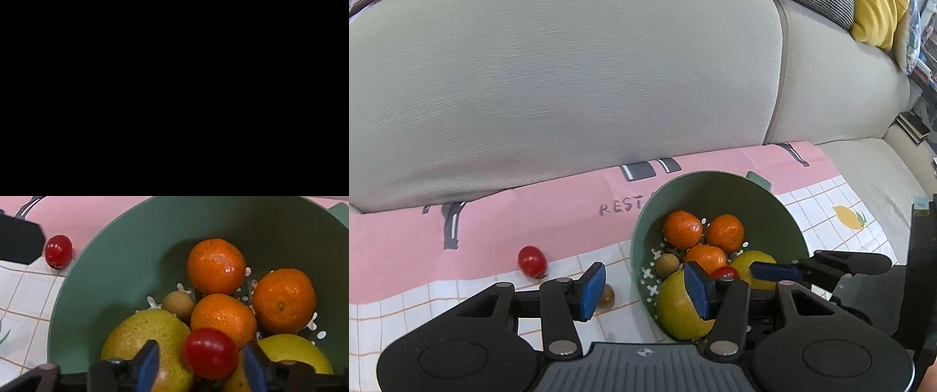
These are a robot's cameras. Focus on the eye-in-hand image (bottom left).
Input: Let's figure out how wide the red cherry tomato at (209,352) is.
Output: around 0.033 m
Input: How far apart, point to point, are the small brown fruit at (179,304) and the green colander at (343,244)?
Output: around 0.125 m
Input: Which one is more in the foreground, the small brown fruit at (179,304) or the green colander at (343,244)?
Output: the green colander
